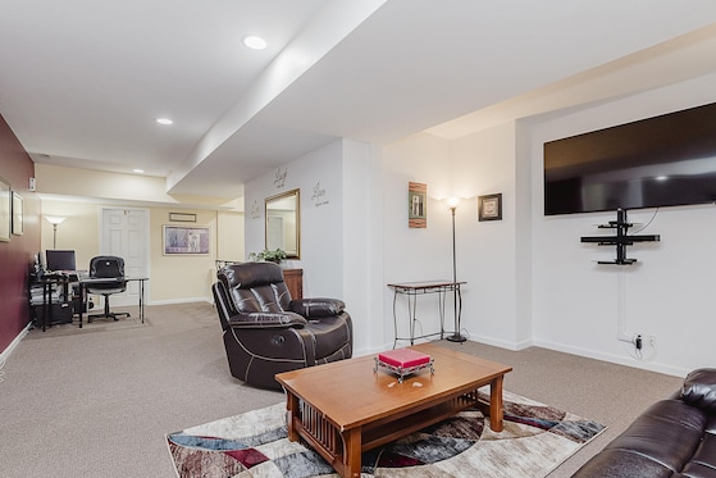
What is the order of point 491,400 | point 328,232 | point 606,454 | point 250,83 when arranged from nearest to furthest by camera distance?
point 606,454, point 491,400, point 250,83, point 328,232

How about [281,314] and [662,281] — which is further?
[662,281]

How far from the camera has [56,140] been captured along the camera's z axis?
16.1 ft

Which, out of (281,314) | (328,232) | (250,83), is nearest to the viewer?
(281,314)

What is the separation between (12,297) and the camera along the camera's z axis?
4.17 m

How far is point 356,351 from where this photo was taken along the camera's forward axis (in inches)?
155

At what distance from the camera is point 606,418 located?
2401 millimetres

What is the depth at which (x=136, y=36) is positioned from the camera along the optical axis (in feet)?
8.48

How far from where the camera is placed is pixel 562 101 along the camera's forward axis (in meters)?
3.75

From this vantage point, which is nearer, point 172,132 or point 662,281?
point 662,281

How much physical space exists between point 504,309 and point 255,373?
2826 millimetres

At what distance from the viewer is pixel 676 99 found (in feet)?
10.9

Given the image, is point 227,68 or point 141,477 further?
point 227,68

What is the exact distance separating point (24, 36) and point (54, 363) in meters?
2.90

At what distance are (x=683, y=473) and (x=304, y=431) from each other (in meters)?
1.59

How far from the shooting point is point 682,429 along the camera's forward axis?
1362 mm

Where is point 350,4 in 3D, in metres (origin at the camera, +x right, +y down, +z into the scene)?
(-0.04, -1.29, 2.06)

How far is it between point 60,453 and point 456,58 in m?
3.24

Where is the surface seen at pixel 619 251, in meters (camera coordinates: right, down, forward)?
(2.45, 0.12, 3.48)

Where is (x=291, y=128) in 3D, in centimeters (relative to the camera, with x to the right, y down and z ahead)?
(-66, -109, 365)

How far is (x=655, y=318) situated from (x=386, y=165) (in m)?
2.99

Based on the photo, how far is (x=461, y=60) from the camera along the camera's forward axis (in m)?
2.36

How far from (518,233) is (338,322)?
2.32 m
